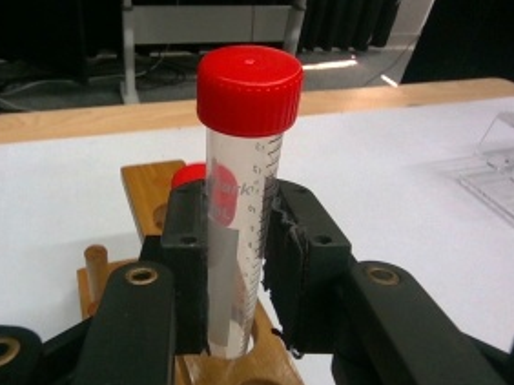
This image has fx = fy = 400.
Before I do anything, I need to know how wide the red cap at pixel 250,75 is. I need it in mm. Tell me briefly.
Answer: Something like 18 mm.
